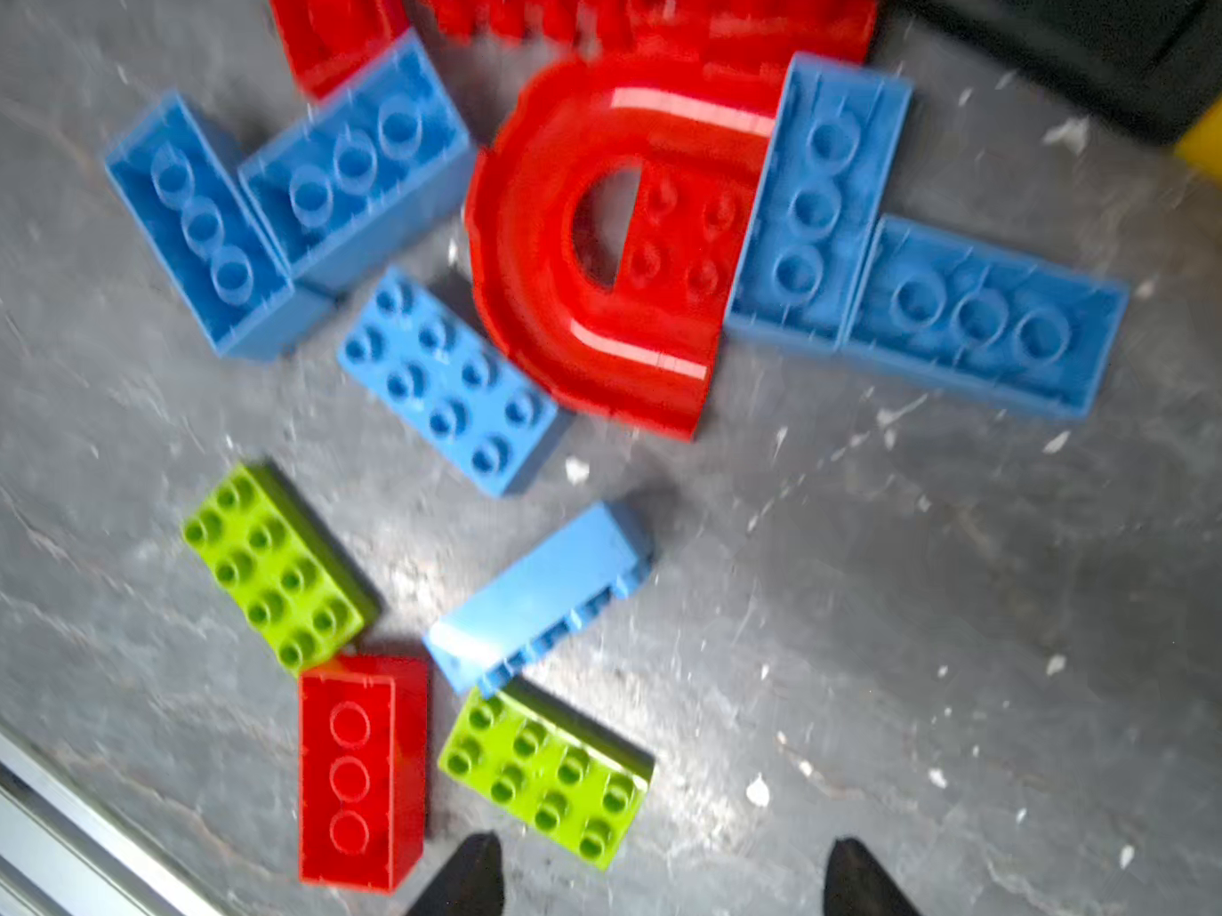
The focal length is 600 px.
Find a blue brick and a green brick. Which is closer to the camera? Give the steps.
Blue brick: pixel (841, 106), depth: about 15.5 cm
Green brick: pixel (249, 532), depth: about 19.0 cm
Compare the depths: 15.5 < 19.0
Answer: blue brick
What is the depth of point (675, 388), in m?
0.176
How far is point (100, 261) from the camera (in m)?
0.205
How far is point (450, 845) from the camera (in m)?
0.205
